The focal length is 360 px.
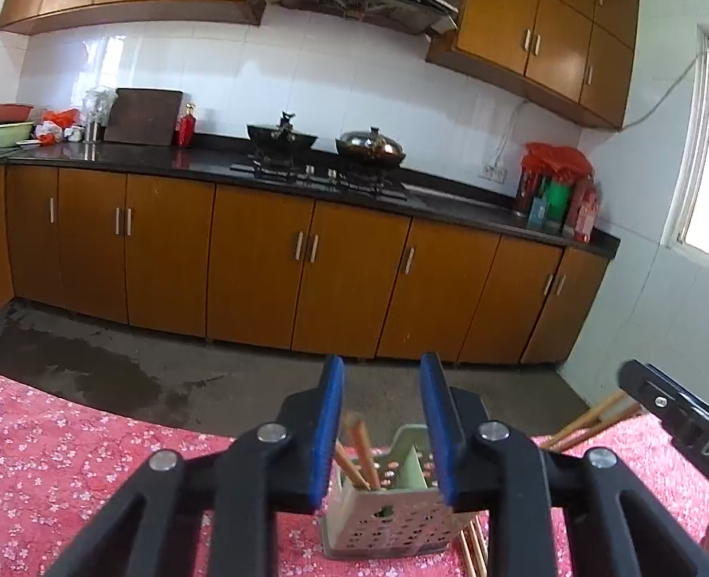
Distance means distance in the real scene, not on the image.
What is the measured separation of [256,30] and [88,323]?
1.629m

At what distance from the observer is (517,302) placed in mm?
1596

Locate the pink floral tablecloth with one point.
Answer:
(59, 482)

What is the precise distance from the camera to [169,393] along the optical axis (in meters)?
1.202

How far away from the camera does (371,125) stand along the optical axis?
1709 mm

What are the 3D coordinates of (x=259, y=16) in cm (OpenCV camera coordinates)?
(-48.8, -129.8, 135.7)

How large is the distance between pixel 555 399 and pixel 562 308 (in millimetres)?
486

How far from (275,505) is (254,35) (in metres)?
1.952

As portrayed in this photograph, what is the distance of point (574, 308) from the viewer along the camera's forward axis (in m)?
1.671

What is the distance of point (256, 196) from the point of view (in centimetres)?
125.1

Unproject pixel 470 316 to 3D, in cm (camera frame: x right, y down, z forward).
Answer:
(52.5, 12.9, 159.5)

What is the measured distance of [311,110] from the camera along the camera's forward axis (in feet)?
5.390

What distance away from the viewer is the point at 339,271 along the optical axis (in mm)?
1417

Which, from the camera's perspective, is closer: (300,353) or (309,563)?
(309,563)

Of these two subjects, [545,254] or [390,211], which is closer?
[390,211]

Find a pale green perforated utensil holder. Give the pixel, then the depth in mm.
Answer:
(391, 525), 249 mm

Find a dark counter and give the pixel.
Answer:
[214, 164]

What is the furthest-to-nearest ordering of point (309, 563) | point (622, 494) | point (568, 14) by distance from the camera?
point (568, 14)
point (309, 563)
point (622, 494)

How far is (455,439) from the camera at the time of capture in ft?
0.248

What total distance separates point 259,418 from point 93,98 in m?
1.760
